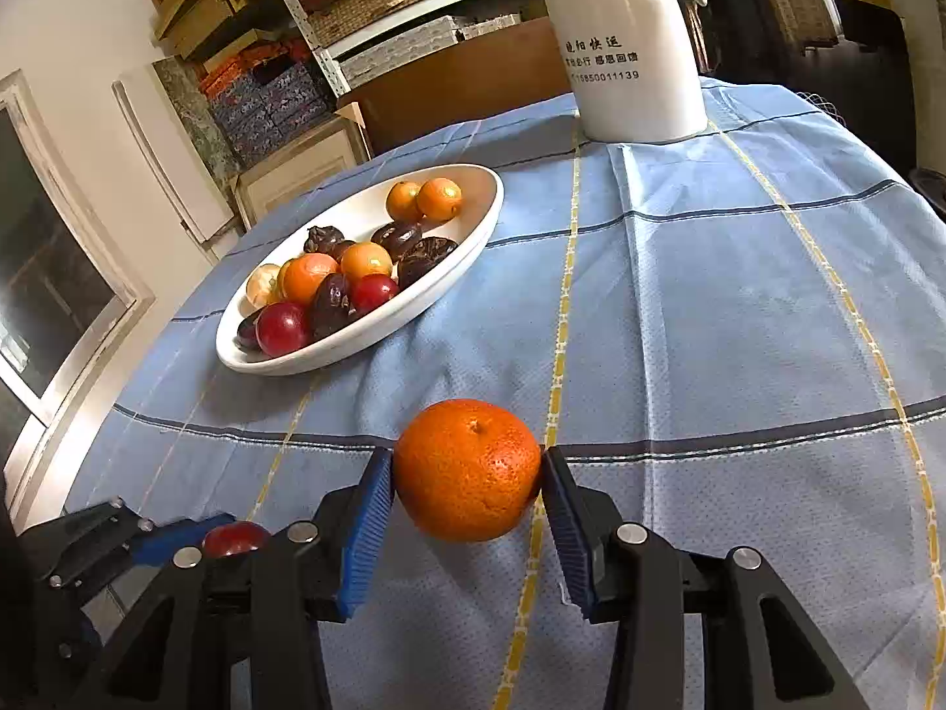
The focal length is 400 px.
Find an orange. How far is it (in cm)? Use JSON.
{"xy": [468, 470], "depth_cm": 10.5}
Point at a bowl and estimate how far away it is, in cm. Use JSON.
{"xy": [467, 244], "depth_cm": 21.6}
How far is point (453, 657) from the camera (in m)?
0.107
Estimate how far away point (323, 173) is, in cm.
119.6
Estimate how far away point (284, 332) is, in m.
0.236
